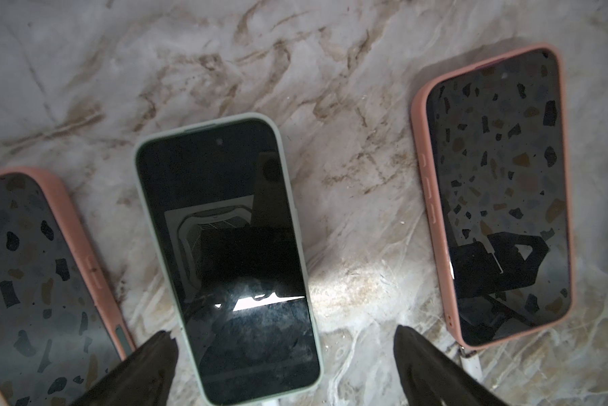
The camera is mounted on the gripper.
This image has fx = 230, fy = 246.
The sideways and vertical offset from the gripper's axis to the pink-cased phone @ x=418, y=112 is 6.7 cm to the right and 7.8 cm up.
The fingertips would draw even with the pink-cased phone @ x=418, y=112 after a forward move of 6.1 cm.
